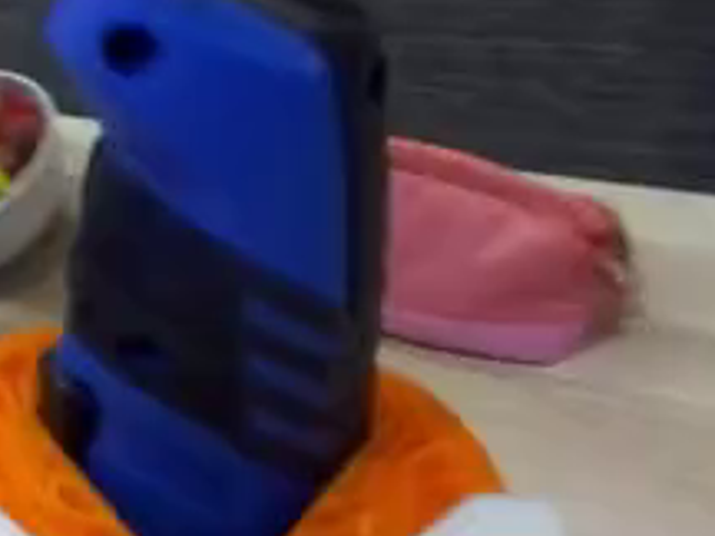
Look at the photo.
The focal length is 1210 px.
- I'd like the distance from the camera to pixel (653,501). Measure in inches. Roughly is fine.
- 23 in
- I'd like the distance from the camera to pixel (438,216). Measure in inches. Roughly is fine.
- 24 in
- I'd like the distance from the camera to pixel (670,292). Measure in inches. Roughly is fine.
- 25 in
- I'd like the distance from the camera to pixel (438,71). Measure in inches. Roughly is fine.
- 87 in
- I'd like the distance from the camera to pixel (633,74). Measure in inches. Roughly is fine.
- 83 in
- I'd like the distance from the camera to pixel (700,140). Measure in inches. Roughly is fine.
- 78 in
